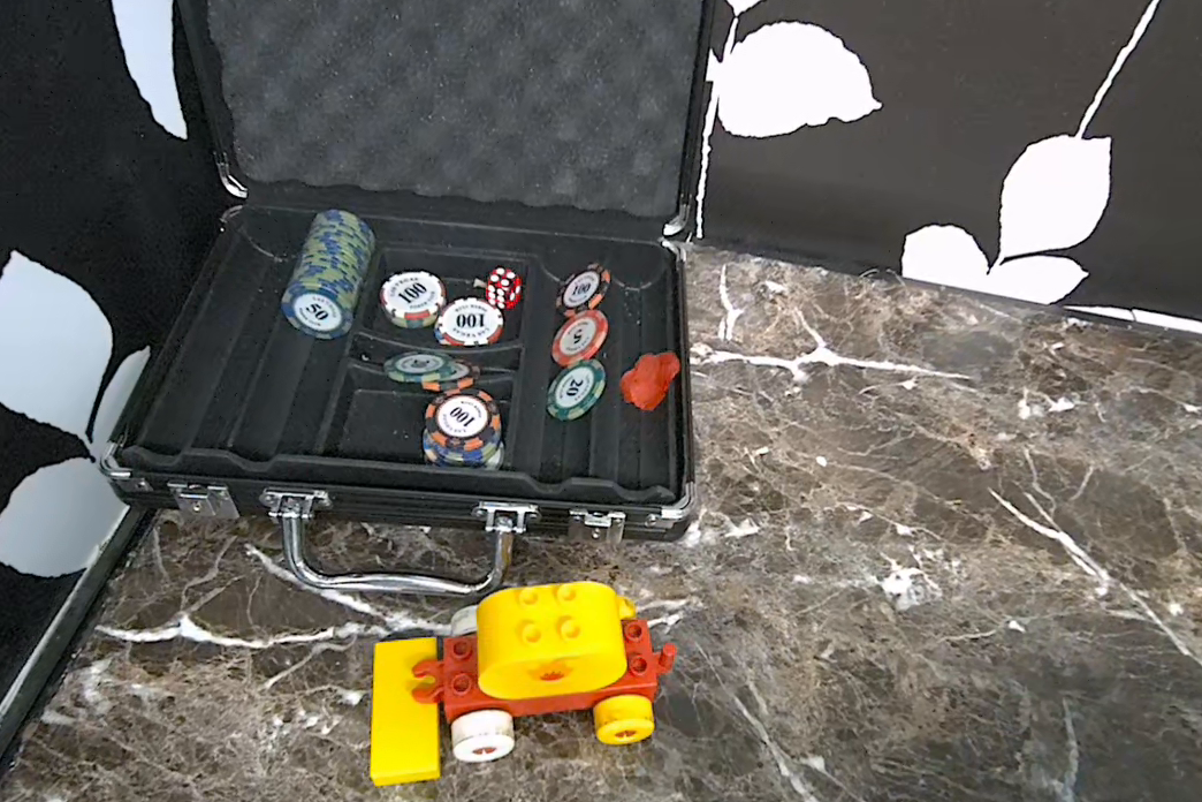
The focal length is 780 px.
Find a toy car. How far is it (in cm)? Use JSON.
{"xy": [537, 651], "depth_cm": 31.2}
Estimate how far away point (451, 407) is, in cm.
42.4
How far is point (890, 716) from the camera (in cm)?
38.2
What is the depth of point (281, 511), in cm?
37.4
